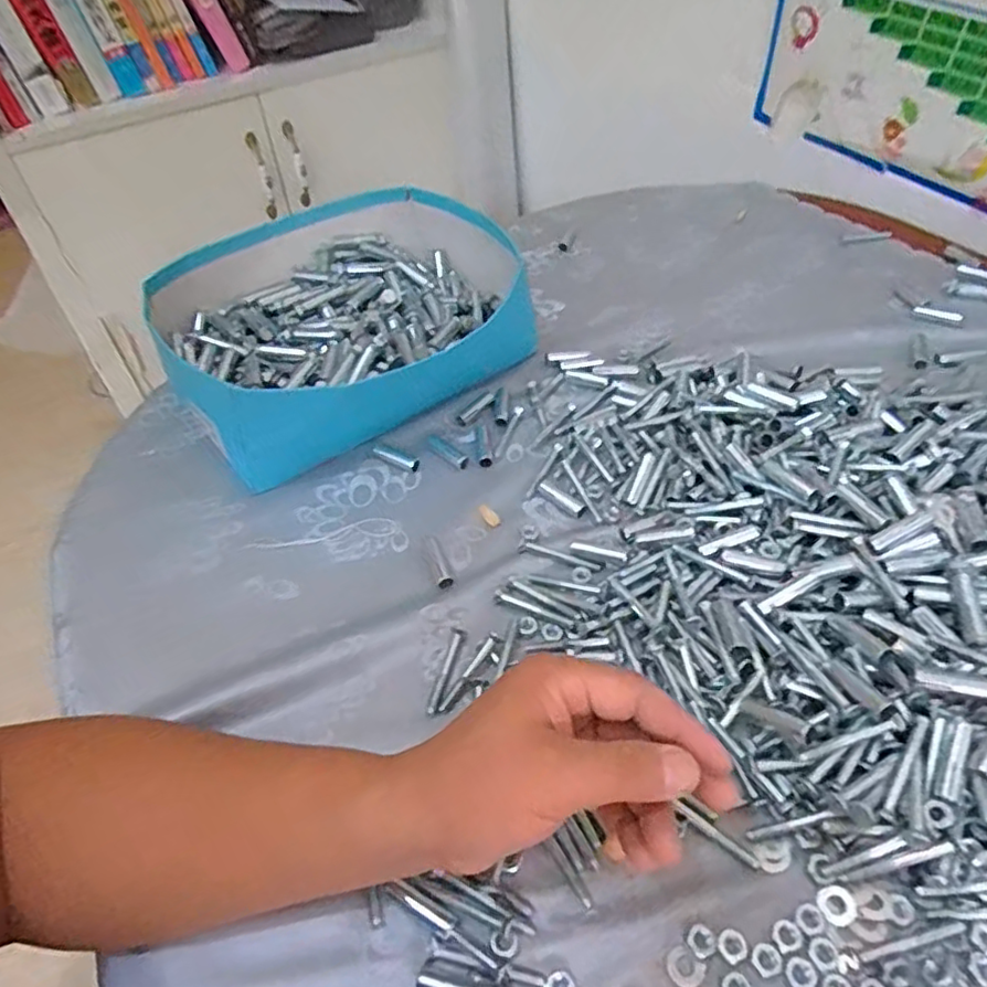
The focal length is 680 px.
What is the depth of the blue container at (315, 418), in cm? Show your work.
Endpoints: (176, 394), (507, 235)
True span ≈ 32.2 cm
Span in pixels = sqrt((507 - 176)^2 + (394 - 235)^2) = 367 px
Depth = focal length * true span / span in pixels = 680 * 32.2 / 367 = 59.7 cm
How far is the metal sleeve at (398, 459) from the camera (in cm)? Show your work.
Endpoints: (372, 448), (418, 468)
True span ≈ 4.0 cm
Span in pixels = sqrt((418 - 372)^2 + (468 - 448)^2) = 50 px
Depth = focal length * true span / span in pixels = 680 * 4.0 / 50 = 54.4 cm
